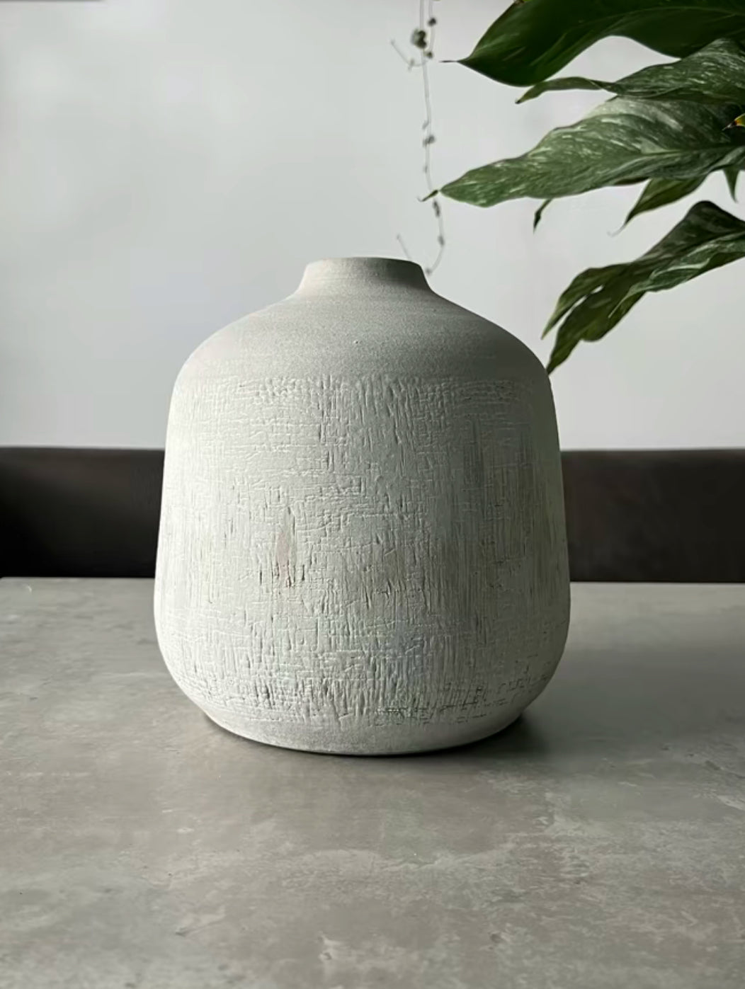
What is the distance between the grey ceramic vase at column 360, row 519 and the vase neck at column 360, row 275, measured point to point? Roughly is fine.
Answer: 6 inches
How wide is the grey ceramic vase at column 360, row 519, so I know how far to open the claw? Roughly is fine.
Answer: 8 inches
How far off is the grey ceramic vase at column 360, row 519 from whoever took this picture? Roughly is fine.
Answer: 30 inches
